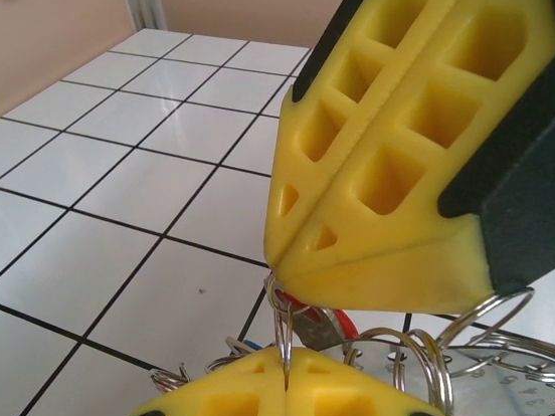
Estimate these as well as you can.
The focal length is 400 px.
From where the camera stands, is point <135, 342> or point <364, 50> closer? Point <364, 50>.
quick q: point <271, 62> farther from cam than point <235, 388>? Yes.
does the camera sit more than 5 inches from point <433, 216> No.
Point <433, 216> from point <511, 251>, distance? Around 0.7 inches.
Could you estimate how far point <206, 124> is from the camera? Around 17.8 inches.
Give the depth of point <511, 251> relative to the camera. Around 2.5 inches.
